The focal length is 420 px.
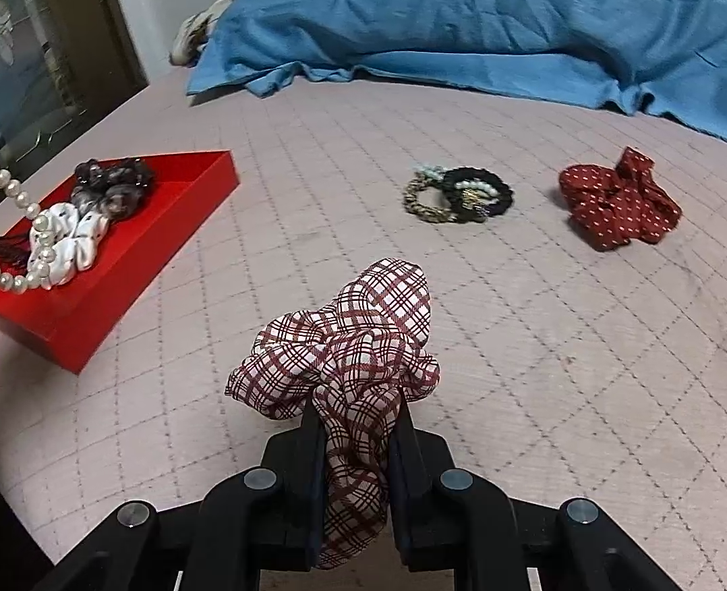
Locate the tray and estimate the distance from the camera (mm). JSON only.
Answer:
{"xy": [134, 264], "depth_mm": 265}

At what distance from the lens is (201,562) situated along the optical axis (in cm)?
5.1

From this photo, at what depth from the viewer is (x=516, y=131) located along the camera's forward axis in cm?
38.2

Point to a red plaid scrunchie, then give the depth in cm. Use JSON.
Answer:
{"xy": [350, 344], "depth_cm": 11.1}

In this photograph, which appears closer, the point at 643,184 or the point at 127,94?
the point at 643,184

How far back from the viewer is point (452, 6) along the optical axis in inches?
18.23

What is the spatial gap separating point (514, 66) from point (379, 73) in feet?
0.639

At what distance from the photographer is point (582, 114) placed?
0.405 metres

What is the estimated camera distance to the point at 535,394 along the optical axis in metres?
0.187

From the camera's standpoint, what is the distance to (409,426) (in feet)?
0.309

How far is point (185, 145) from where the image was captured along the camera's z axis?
1.565ft

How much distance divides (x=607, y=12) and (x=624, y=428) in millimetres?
513

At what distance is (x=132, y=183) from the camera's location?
35.2 centimetres

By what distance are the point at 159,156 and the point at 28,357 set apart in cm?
24.3

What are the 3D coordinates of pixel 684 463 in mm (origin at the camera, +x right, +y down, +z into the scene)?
(154, 80, 141)

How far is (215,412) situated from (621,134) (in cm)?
46.0

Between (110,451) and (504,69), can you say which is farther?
(504,69)

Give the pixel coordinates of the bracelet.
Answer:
(14, 229)

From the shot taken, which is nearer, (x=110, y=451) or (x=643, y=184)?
(x=110, y=451)

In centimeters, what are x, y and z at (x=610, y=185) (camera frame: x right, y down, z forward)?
(19.0, -8.4, 26.9)
